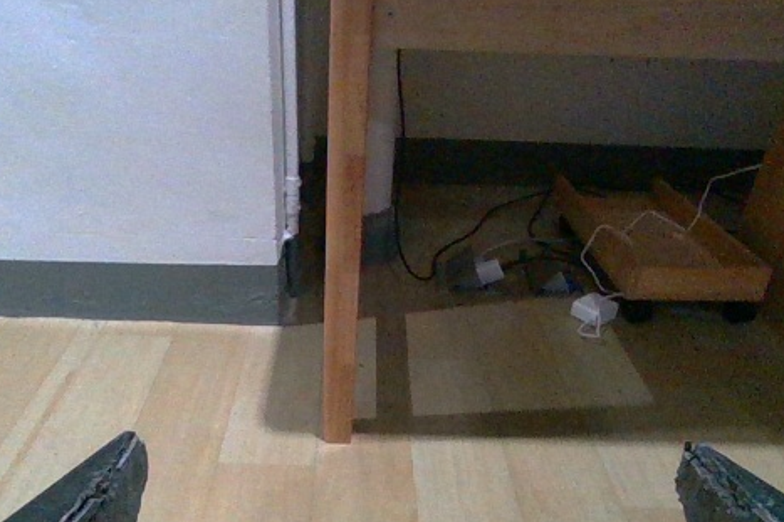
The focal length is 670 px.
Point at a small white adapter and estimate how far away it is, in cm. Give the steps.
Pixel: (593, 307)
Opposite edges: (576, 300), (612, 318)
Size in the image = √((612 - 576)² + (318 - 300)²) = 40 px
Actual size ≈ 6.7 cm
Depth = focal length · actual size / size in the image = 670 · 6.7 / 40 = 112.2 cm
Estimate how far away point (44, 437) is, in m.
0.875
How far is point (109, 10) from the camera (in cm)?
83.6
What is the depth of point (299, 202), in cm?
100.3
